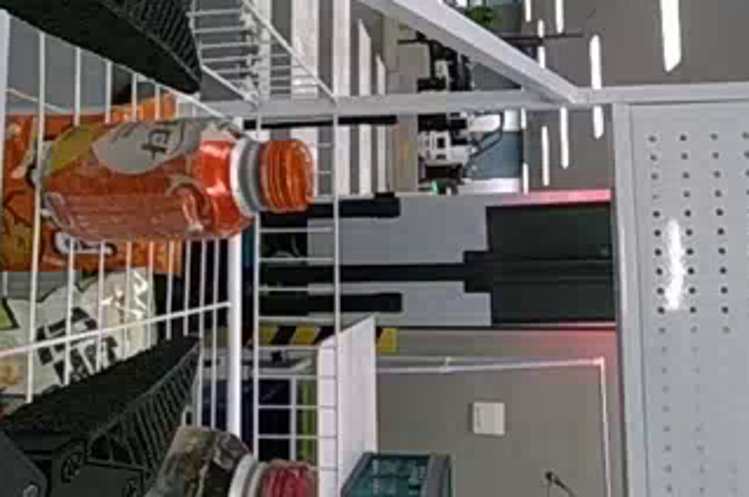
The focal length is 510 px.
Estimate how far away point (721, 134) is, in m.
0.421
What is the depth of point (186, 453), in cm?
24.4
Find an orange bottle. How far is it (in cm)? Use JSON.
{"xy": [165, 181], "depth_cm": 24.1}
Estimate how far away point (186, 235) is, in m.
0.259
